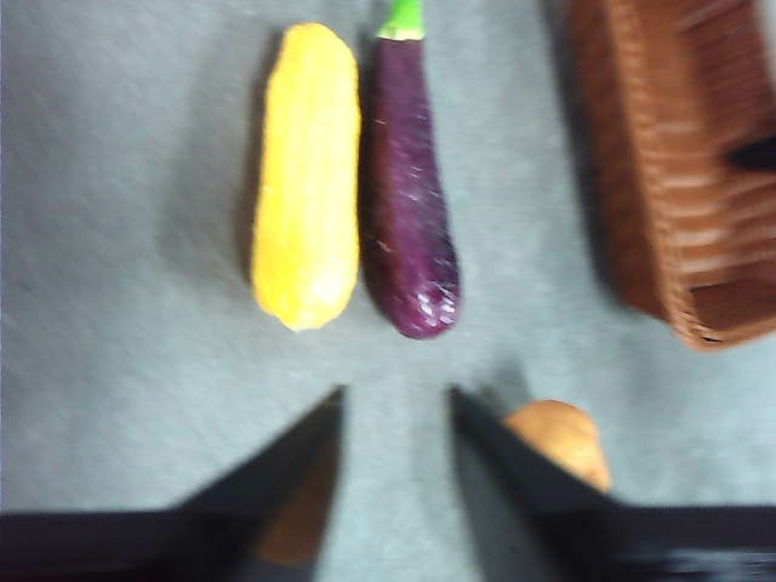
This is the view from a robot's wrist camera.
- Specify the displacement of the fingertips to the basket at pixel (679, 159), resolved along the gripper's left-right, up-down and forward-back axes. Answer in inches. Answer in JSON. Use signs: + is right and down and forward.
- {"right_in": 8.7, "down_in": -0.7, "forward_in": 12.9}
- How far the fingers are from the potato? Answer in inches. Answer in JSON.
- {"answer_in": 5.9}
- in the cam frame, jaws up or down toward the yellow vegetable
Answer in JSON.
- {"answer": "up"}
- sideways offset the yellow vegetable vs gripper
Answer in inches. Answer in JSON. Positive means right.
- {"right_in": -1.4}
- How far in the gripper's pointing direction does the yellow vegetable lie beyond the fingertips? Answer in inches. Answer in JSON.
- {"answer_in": 4.0}
